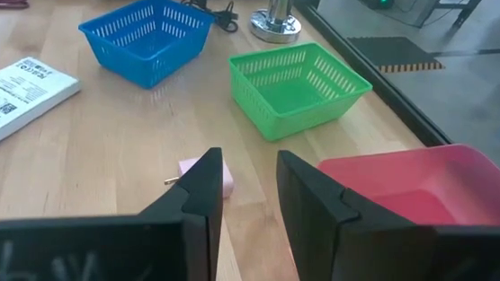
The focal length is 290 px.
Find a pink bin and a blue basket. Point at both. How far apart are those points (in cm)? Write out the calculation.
Pink bin: at (440, 185), depth: about 31.6 cm
Blue basket: at (146, 38), depth: about 46.1 cm
Offset in the image plane: about 41.5 cm
Depth offset = 46.1 - 31.6 = 14.5 cm
Total distance = sqrt(offset in the image plane^2 + depth offset^2) = sqrt(41.5^2 + 14.5^2) = 44.0 cm
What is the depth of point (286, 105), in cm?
39.6
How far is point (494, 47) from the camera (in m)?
2.913
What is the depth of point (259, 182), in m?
0.302
